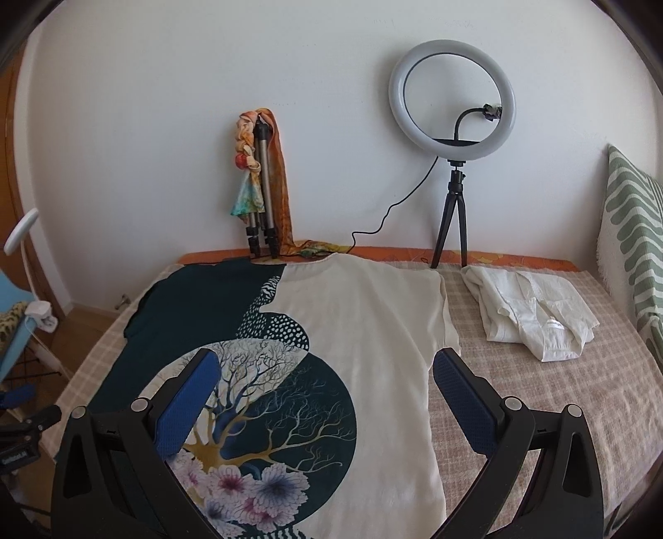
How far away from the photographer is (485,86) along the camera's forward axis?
0.354 m

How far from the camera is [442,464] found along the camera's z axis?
0.175m

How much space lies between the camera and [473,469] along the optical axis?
0.160 m

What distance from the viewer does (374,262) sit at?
0.512 meters

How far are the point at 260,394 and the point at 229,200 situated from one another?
0.477m

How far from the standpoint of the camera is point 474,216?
1.716 ft

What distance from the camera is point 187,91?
0.435m

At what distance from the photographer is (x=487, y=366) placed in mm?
267

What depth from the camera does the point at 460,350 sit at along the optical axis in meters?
0.295

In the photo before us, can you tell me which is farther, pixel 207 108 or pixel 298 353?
pixel 207 108

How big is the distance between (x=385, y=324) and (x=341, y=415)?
0.159 metres

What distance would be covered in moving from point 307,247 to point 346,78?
1.290ft

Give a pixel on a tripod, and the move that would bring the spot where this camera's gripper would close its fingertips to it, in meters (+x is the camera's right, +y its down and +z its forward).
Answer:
(454, 174), offset (0.253, -0.234, 0.304)

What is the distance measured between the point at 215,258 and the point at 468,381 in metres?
0.638

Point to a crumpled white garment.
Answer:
(535, 315)

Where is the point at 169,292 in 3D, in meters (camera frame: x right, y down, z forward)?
(-0.327, 0.038, 0.457)

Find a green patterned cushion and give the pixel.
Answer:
(634,257)

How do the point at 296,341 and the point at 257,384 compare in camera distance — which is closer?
the point at 257,384

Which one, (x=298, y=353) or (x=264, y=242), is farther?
(x=264, y=242)

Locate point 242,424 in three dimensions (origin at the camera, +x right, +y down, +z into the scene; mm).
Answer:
(-91, 162, 228)
